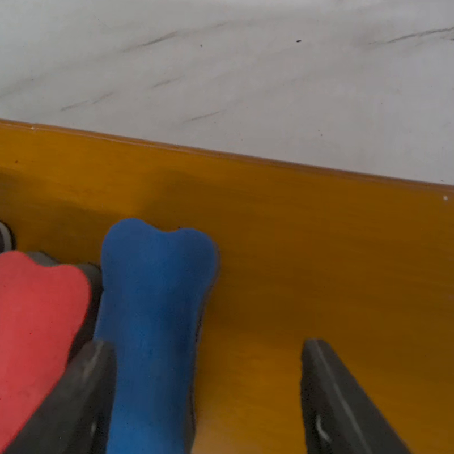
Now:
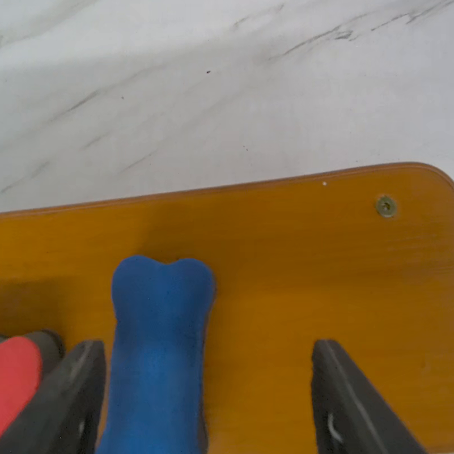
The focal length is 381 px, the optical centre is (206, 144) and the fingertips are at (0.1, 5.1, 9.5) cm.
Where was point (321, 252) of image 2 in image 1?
[421, 274]
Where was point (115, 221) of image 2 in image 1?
[189, 172]
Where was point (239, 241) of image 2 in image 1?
[324, 234]
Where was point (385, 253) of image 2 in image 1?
out of view
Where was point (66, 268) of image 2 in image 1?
[126, 206]
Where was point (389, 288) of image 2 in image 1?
out of view
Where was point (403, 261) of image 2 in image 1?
out of view
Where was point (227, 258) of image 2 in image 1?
[304, 247]
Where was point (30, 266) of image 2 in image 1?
[91, 193]
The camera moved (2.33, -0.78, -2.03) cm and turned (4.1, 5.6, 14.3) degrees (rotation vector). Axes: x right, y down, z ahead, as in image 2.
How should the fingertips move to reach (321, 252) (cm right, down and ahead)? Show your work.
Match in image 1: (421, 274)
Lens distortion: small
With the camera's turn undone = (421, 274) rotated by (-4.1, -5.6, -14.3) degrees = (406, 246)
Parallax in x = 406 - 321 = 85 px
Pixels from centre = 406 - 206 = 200 px
Depth = (focal length * move right - pixels from centre * move ahead) / parallax = (381 * 2.33 - 200 * (-2.03)) / 85 = (887.73 - (-406)) / 85 = 1293.73 / 85 = 15.2 cm
Right of the camera: about 4.6 cm
Down from the camera: about 4.0 cm
From the fingertips = (right, down, depth) - fingertips = (4.6, 4.0, 15.2) - (0.1, 5.1, 9.5) = (4.5, -1.1, 5.7) cm
Would the fingertips close on that exact spot? no
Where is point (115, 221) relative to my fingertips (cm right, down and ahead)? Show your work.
Match in image 1: (189, 172)
Lens distortion: small
With the camera's turn undone = (189, 172) rotated by (-4.1, -5.6, -14.3) degrees = (163, 208)
Parallax in x = 163 - 115 = 48 px
Pixels from centre = 163 - 206 = -43 px
Depth = (focal length * move right - pixels from centre * move ahead) / parallax = (381 * 2.33 - (-43) * (-2.03)) / 48 = (887.73 - 87.29) / 48 = 800.44 / 48 = 16.7 cm
Right of the camera: about -4.0 cm
Down from the camera: about 3.1 cm
From the fingertips = (right, down, depth) - fingertips = (-4.0, 3.1, 16.7) - (0.1, 5.1, 9.5) = (-4.1, -2.0, 7.2) cm
Would the fingertips close on that exact spot? no
